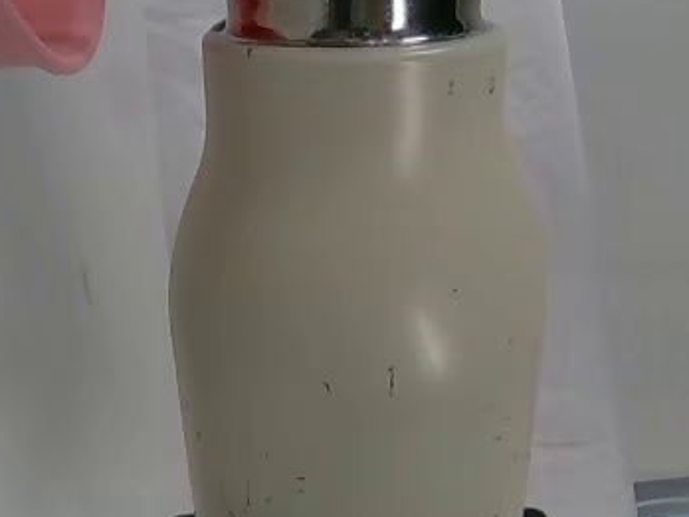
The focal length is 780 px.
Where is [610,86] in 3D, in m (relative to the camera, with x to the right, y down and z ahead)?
(0.259, -0.167, 0.768)

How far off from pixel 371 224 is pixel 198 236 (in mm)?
28

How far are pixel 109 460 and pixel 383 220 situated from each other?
28.7cm

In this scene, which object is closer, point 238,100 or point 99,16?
point 238,100

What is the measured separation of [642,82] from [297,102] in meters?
0.739

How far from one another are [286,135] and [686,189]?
75.3cm

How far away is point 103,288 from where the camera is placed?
0.385 meters

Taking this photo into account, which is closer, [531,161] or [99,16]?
[99,16]

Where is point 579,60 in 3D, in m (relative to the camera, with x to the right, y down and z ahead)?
(0.226, -0.191, 0.764)

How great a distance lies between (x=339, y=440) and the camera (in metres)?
0.119

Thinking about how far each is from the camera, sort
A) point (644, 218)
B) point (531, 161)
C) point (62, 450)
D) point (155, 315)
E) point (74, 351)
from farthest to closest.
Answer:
point (644, 218)
point (531, 161)
point (155, 315)
point (74, 351)
point (62, 450)

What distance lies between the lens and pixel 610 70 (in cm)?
76.7

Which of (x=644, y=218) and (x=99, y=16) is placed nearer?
(x=99, y=16)

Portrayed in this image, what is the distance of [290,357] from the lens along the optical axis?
0.115 metres

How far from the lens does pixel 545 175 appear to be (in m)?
0.583

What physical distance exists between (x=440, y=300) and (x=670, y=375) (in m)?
0.752

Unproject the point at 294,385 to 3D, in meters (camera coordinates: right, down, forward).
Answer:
(-0.008, 0.019, 0.117)

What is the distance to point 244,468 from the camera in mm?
127

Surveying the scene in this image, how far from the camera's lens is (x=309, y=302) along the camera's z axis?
0.112m

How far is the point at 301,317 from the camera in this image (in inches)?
4.43

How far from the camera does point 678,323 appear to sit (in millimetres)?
787

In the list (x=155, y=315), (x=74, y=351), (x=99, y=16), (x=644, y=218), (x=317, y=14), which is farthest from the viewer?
(x=644, y=218)

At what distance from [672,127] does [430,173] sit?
2.425 feet
